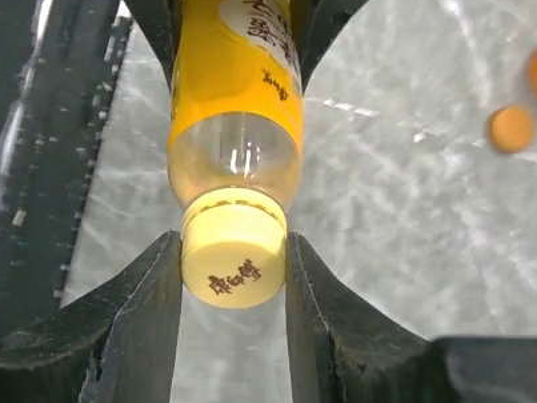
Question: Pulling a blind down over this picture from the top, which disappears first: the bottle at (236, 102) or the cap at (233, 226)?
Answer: the bottle

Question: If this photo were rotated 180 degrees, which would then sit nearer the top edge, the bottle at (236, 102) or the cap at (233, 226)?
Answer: the cap

